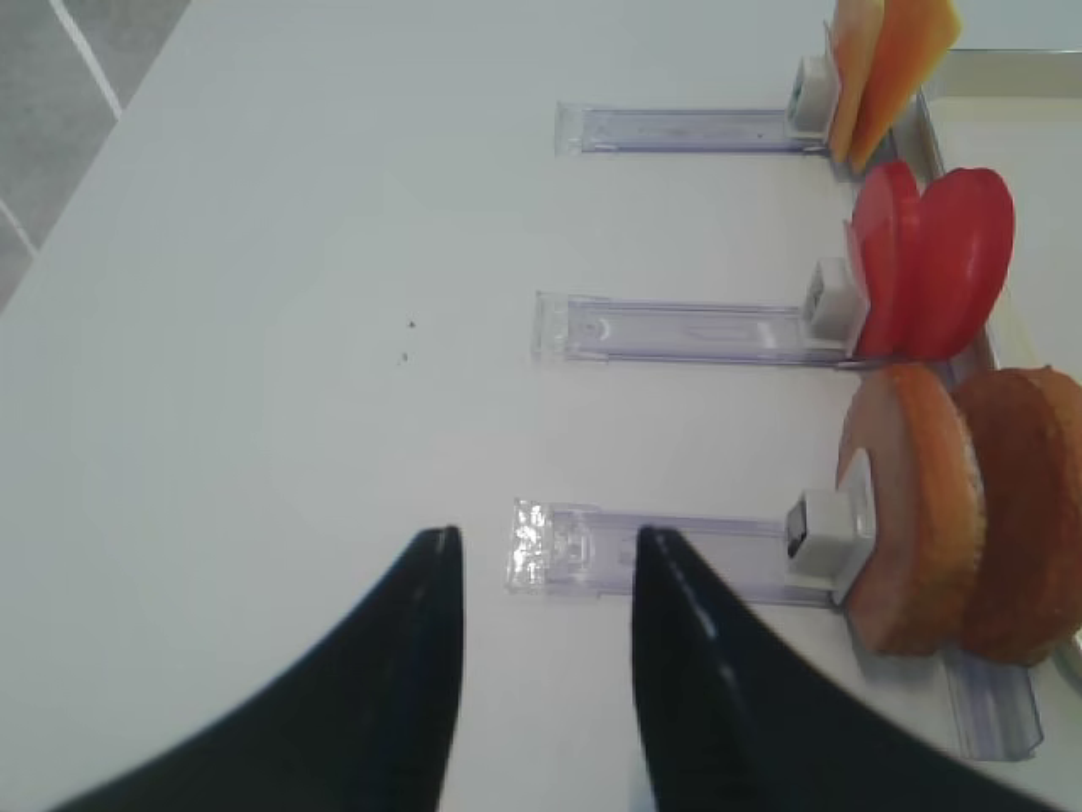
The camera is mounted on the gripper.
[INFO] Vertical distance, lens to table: 31.4 centimeters
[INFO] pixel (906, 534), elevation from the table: 8.0 centimeters
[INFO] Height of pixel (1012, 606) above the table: 5.6 centimeters
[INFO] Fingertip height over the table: 20.0 centimeters
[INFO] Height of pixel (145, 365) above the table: 0.0 centimeters
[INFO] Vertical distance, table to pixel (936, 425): 9.9 centimeters
